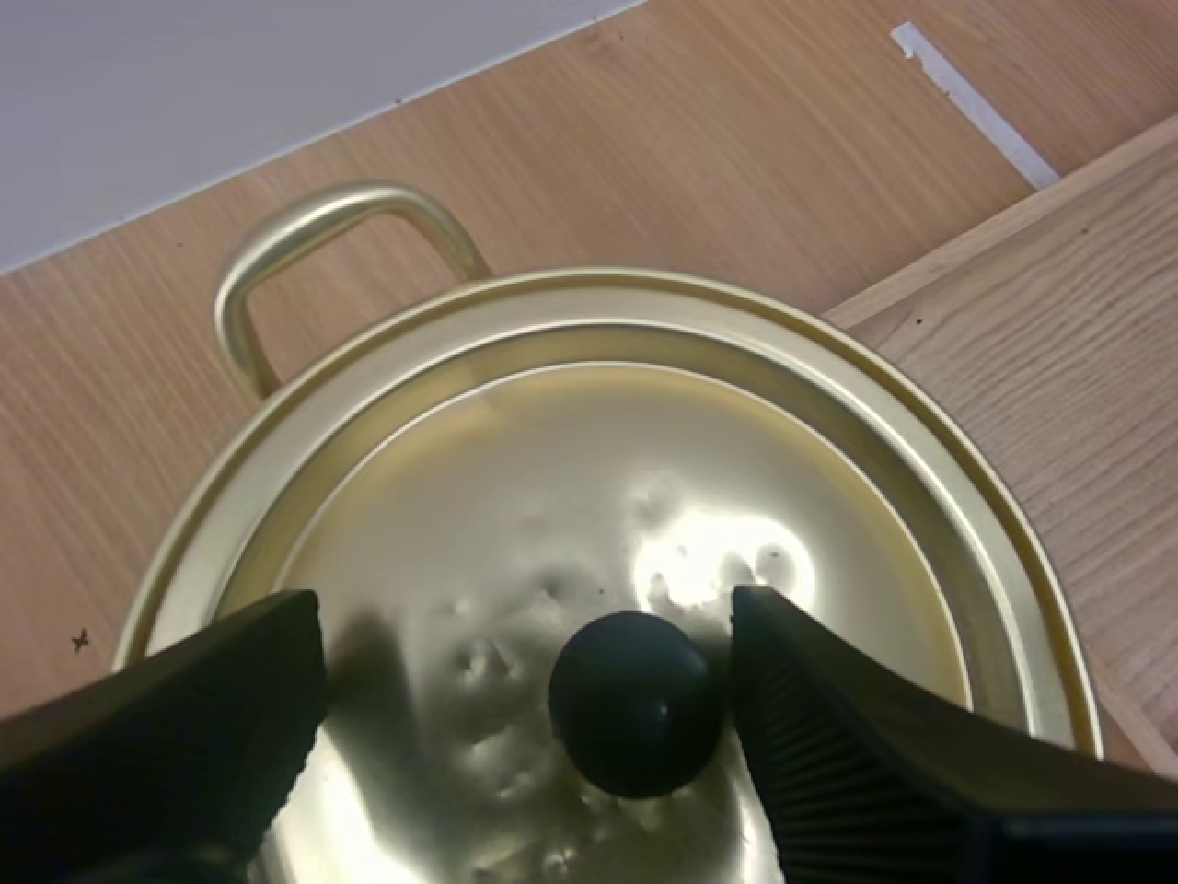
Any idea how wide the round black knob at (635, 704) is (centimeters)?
2.7 cm.
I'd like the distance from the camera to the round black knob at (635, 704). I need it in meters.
0.099 m.
